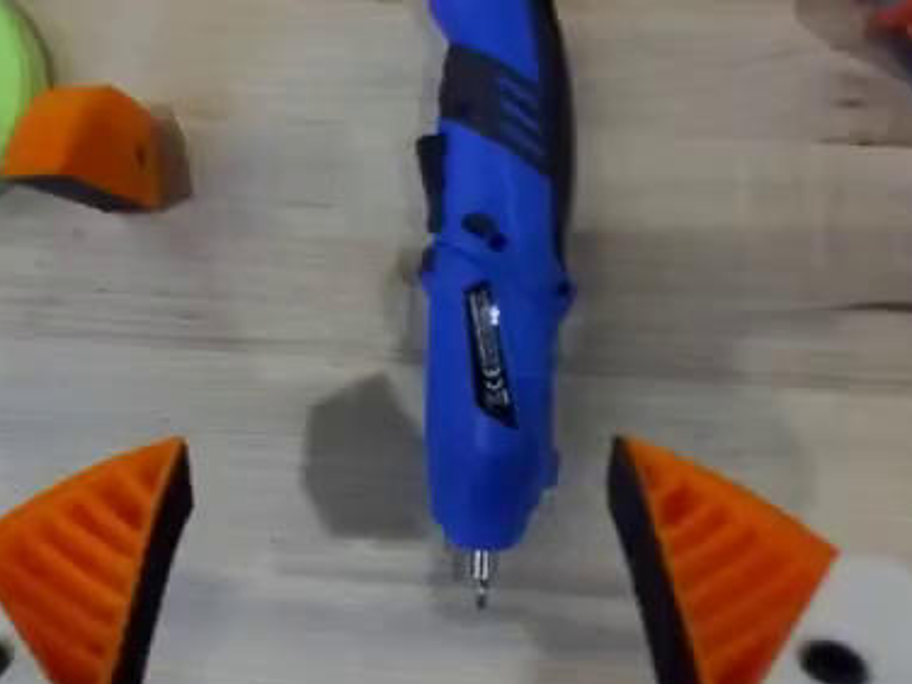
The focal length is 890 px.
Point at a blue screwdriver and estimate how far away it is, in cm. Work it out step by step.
Location: (493, 156)
Edge pixels: (428, 304), (568, 304)
Apparent span = 568 − 428 = 140 px
Physical span ≈ 5.0 cm
Depth = focal length × physical span ÷ apparent span = 890 × 5.0 ÷ 140 = 31.8 cm
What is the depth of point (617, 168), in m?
0.338
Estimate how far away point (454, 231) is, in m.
0.309
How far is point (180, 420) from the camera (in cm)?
36.3
